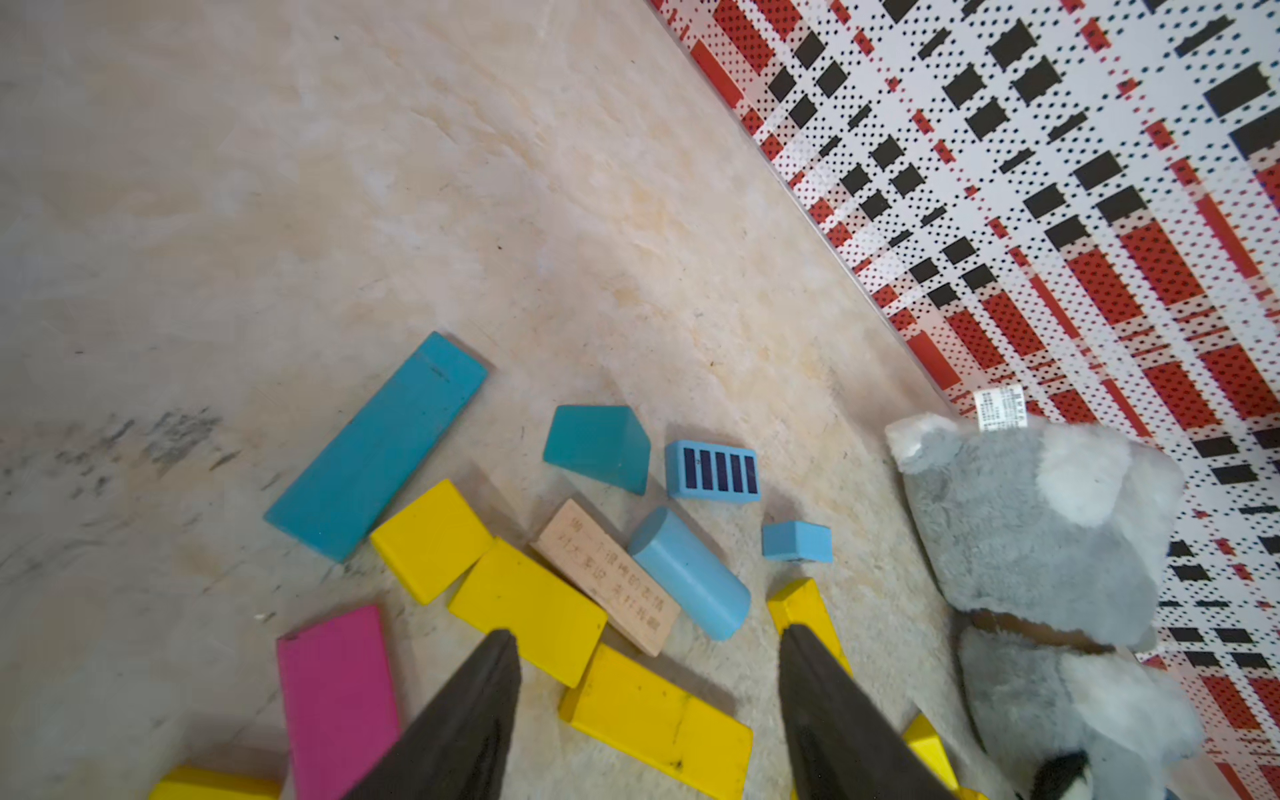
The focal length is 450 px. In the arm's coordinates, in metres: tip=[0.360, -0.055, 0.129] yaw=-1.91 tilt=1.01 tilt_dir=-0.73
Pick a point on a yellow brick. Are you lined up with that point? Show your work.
Yellow brick: pixel (528, 608)
Going straight down, the gripper lands at: (500, 633)
Error right in the picture ≈ 0.006 m
Error up in the picture ≈ 0.010 m
Picture right, in the arm's axes = (cos(yaw), sin(yaw)) = (cos(-1.91), sin(-1.91)) = (-0.333, -0.943)
Picture up, in the arm's axes = (-sin(yaw), cos(yaw)) = (0.943, -0.333)
Move = error right × picture right + error up × picture up = 0.006 × (-0.333, -0.943) + 0.010 × (0.943, -0.333) = (0.007, -0.009) m
Target = tip + move = (0.360, -0.055) + (0.007, -0.009) = (0.367, -0.064) m
Length of the move = √(0.007² + (-0.009)²) = 0.011 m
Lined up (within 0.02 m)? 0.011 < 0.02, so yes
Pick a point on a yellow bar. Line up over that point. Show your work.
Yellow bar: pixel (655, 721)
Going straight down, the gripper lands at: (500, 633)
Error right in the picture ≈ 0.065 m
Error up in the picture ≈ -0.032 m
Picture right, in the arm's axes = (cos(yaw), sin(yaw)) = (cos(-1.91), sin(-1.91)) = (-0.333, -0.943)
Picture up, in the arm's axes = (-sin(yaw), cos(yaw)) = (0.943, -0.333)
Move = error right × picture right + error up × picture up = 0.065 × (-0.333, -0.943) + (-0.032) × (0.943, -0.333) = (-0.052, -0.051) m
Target = tip + move = (0.360, -0.055) + (-0.052, -0.051) = (0.308, -0.106) m
Length of the move = √((-0.052)² + (-0.051)²) = 0.073 m
Lined up before moving (within 0.02 m)? 0.073 ≥ 0.02, so no
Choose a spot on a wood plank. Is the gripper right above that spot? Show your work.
Wood plank: pixel (608, 578)
Going straight down, the gripper lands at: (500, 633)
Error right in the picture ≈ 0.041 m
Error up in the picture ≈ 0.021 m
Picture right, in the arm's axes = (cos(yaw), sin(yaw)) = (cos(-1.91), sin(-1.91)) = (-0.333, -0.943)
Picture up, in the arm's axes = (-sin(yaw), cos(yaw)) = (0.943, -0.333)
Move = error right × picture right + error up × picture up = 0.041 × (-0.333, -0.943) + 0.021 × (0.943, -0.333) = (0.006, -0.046) m
Target = tip + move = (0.360, -0.055) + (0.006, -0.046) = (0.366, -0.101) m
Length of the move = √(0.006² + (-0.046)²) = 0.046 m
Lined up (within 0.02 m)? 0.046 ≥ 0.02, so no
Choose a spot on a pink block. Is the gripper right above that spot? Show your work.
Pink block: pixel (335, 691)
Going straight down, the gripper lands at: (500, 633)
Error right in the picture ≈ -0.054 m
Error up in the picture ≈ -0.014 m
Picture right, in the arm's axes = (cos(yaw), sin(yaw)) = (cos(-1.91), sin(-1.91)) = (-0.333, -0.943)
Picture up, in the arm's axes = (-sin(yaw), cos(yaw)) = (0.943, -0.333)
Move = error right × picture right + error up × picture up = -0.054 × (-0.333, -0.943) + (-0.014) × (0.943, -0.333) = (0.005, 0.056) m
Target = tip + move = (0.360, -0.055) + (0.005, 0.056) = (0.365, 0.001) m
Length of the move = √(0.005² + 0.056²) = 0.056 m
Lined up (within 0.02 m)? 0.056 ≥ 0.02, so no
